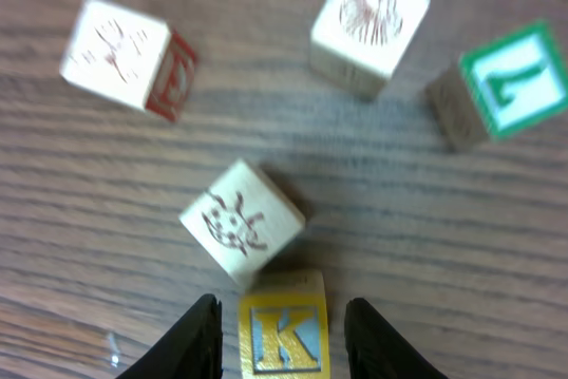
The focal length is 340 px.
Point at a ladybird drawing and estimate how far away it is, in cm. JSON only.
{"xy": [233, 232], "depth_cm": 11.3}
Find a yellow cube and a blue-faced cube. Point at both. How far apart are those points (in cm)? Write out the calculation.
Yellow cube: at (282, 306), depth ≈ 11.0 cm
Blue-faced cube: at (505, 88), depth ≈ 10.8 cm
Offset in the image plane ≈ 9.9 cm
Depth offset = 11.0 − 10.8 = 0.2 cm
Distance = √(offset in the image plane² + depth offset²) = √(9.9² + 0.2²) = 9.9 cm
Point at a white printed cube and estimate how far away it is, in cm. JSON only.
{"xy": [130, 59], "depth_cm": 11.5}
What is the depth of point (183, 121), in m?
0.144
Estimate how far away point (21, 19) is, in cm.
14.8
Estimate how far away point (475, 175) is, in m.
0.138
